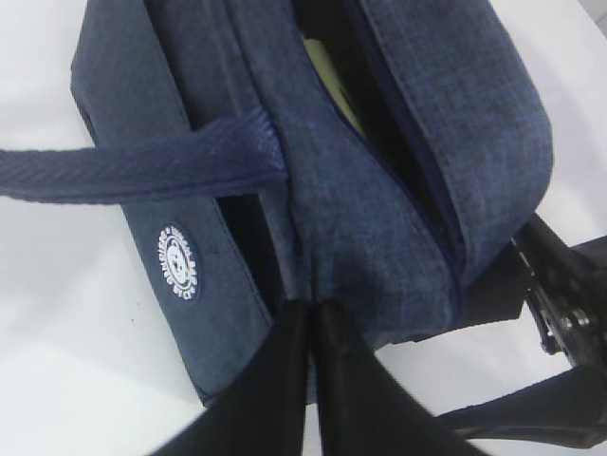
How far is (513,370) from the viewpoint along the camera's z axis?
289 millimetres

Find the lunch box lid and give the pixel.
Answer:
(327, 77)

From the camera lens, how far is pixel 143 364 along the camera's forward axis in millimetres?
219

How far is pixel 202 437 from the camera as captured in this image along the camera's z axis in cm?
6.5

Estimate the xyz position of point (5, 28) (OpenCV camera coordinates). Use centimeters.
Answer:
(-18.0, -11.1, 28.3)

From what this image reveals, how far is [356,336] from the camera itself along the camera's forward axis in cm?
9.6

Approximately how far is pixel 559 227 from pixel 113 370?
34.0 cm

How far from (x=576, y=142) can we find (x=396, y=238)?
41.9 cm

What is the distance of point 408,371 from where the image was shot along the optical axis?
0.863ft

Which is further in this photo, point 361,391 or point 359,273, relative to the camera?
point 359,273

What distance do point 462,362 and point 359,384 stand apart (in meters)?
0.223

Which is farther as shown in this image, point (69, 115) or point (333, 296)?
point (69, 115)

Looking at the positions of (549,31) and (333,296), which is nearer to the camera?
(333,296)

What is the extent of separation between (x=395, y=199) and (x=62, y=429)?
0.576 ft

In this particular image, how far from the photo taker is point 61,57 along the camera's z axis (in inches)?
11.27

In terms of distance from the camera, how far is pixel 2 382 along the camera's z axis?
19.7 centimetres

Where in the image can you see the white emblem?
[178, 263]

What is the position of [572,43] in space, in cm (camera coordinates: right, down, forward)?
(31.6, -20.0, 55.4)

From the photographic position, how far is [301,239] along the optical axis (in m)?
0.112
